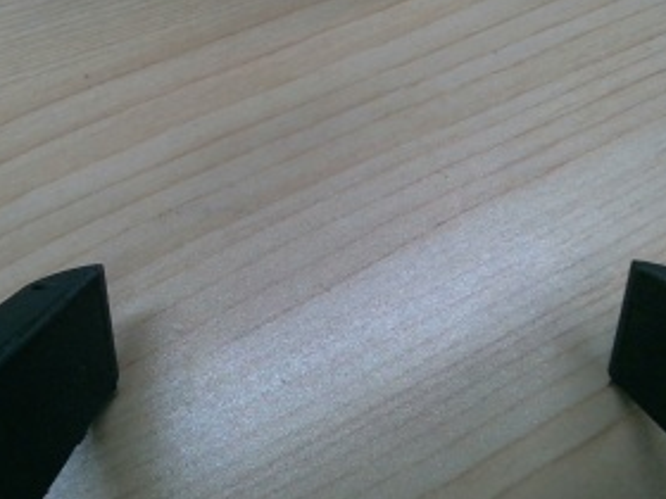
The distance between the lens and the point at column 655, row 497 is 124 millimetres.
Going straight from the point at column 29, row 440 to the point at column 641, row 3 covers 240 millimetres.
Between the point at column 641, row 3 and the point at column 82, row 447, the one that lies farther from the camera is the point at column 641, row 3.
As the crow flies, the point at column 522, row 364 to the point at column 550, row 388 is 9 millimetres.
The point at column 141, row 471 is more remote from the camera than the point at column 29, row 440 by 52 millimetres.
